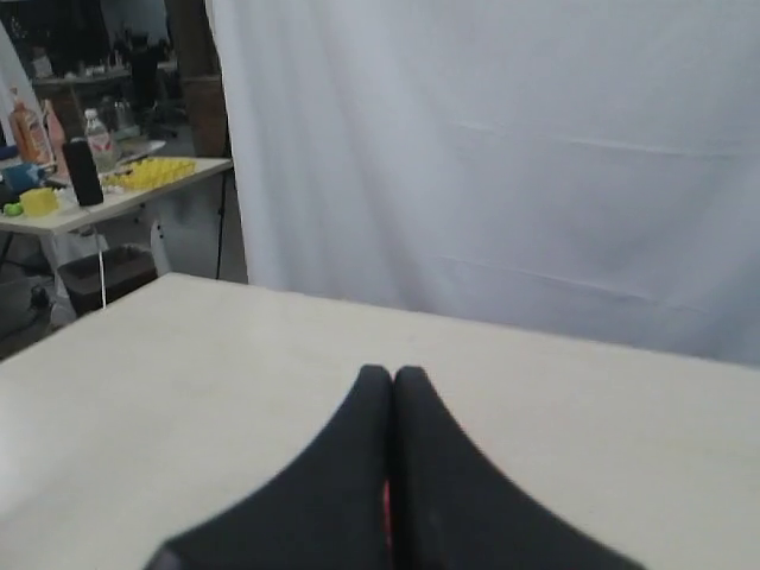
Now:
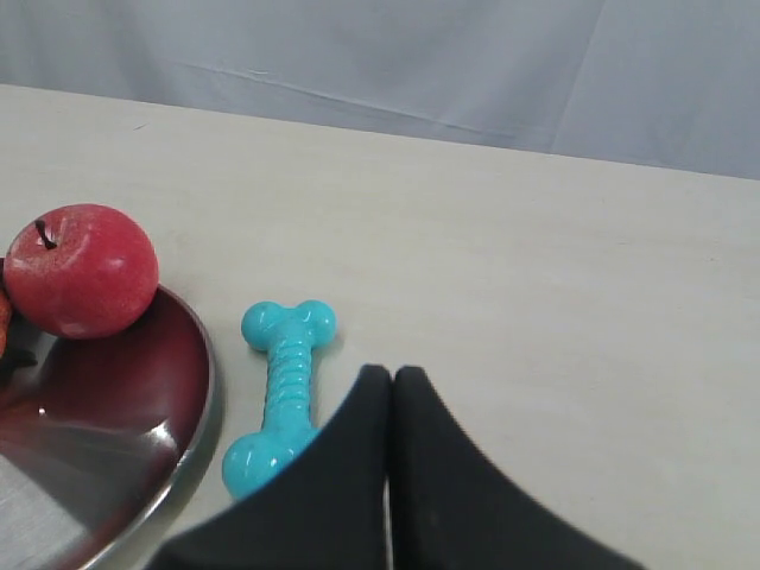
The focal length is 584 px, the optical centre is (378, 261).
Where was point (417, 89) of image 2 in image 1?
[643, 272]
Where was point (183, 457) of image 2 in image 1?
out of view
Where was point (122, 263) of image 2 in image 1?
hidden
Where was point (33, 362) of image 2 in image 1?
hidden
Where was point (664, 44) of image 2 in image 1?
out of view
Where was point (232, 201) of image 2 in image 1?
[489, 410]
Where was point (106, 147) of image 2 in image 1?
[392, 357]
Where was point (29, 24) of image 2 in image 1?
[324, 235]
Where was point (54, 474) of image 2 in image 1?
out of view
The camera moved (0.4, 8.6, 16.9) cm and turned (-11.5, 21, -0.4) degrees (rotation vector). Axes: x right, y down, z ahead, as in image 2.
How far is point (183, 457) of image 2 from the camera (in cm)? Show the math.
Same point in image 1: out of view, so can't triangulate
Depth ≈ 29.6 cm
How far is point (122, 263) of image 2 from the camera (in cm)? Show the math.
Same point in image 1: hidden, so can't triangulate
Depth ≈ 34.0 cm
